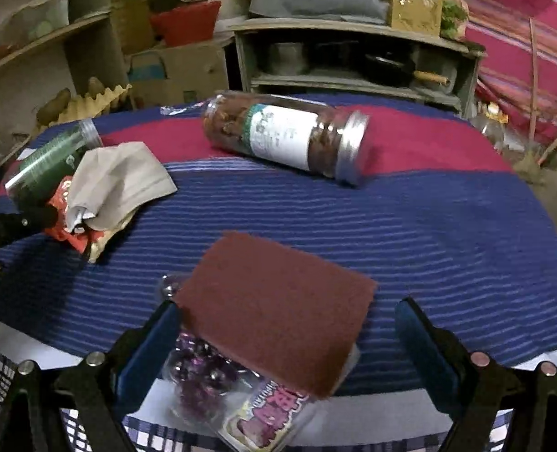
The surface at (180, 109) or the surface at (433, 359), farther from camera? The surface at (180, 109).
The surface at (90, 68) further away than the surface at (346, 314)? Yep.
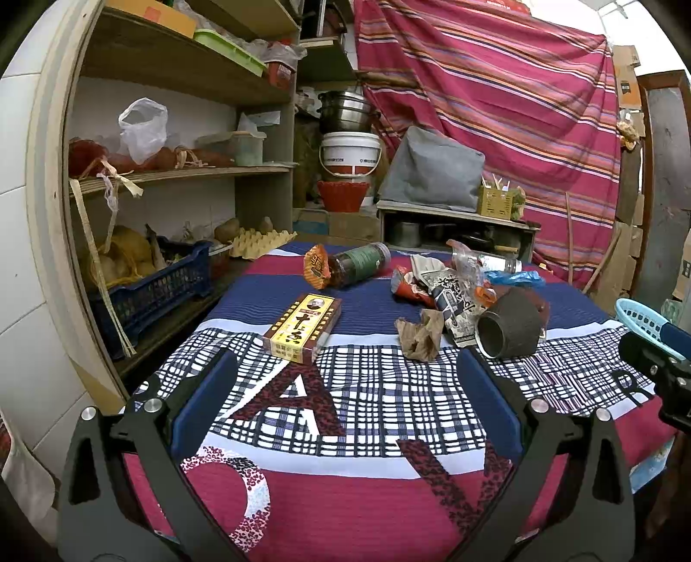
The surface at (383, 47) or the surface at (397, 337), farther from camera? The surface at (383, 47).
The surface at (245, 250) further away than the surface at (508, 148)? Nope.
